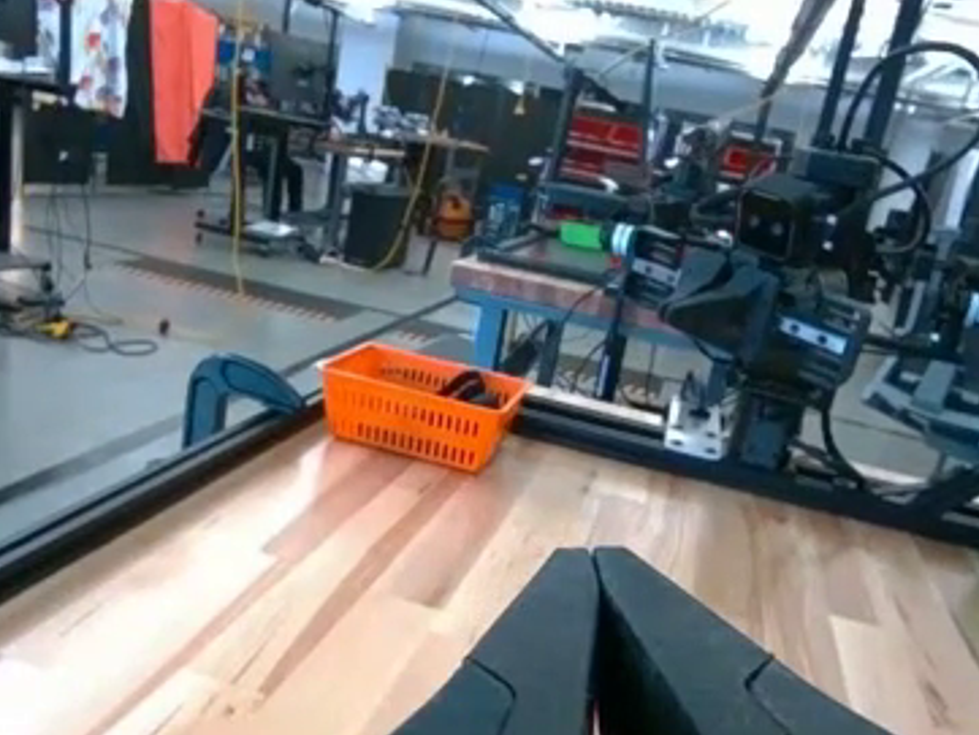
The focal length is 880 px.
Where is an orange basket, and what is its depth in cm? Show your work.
Pixel: (389, 413)
Edges: (323, 382), (504, 427)
Size in the image = √((504 - 323)² + (427 - 382)²) = 187 px
Real size ≈ 14.4 cm
Depth = focal length × real size / size in the image = 880 × 14.4 / 187 = 67.8 cm
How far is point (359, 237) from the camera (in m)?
5.546
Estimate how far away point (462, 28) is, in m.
4.967
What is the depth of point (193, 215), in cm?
613.3
